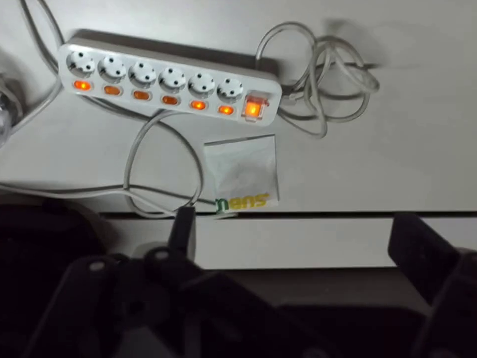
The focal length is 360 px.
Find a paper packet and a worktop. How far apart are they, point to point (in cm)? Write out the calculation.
Paper packet: at (242, 172), depth ≈ 66.4 cm
Worktop: at (428, 148), depth ≈ 66.8 cm
Offset in the image plane ≈ 34.4 cm
Depth offset = 66.8 − 66.4 = 0.4 cm
Distance = √(offset in the image plane² + depth offset²) = √(34.4² + 0.4²) = 34.4 cm
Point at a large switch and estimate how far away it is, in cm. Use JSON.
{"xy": [253, 109], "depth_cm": 54.2}
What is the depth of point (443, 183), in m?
0.718
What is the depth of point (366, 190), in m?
0.716
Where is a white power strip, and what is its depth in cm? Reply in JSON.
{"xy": [157, 81], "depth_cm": 51.8}
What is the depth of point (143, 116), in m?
0.592
